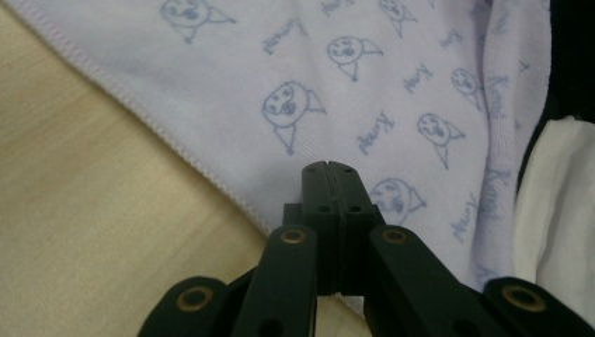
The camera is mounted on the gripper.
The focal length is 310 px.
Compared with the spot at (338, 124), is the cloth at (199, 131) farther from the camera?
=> Nope.
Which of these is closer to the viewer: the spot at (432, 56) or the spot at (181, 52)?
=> The spot at (181, 52).
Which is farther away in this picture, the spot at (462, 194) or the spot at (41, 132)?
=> The spot at (462, 194).
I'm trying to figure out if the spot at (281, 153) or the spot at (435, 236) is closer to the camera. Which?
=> The spot at (281, 153).
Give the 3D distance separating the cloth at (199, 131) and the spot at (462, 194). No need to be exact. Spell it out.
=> Fourteen centimetres.
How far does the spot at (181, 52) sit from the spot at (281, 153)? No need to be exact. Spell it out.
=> Six centimetres.
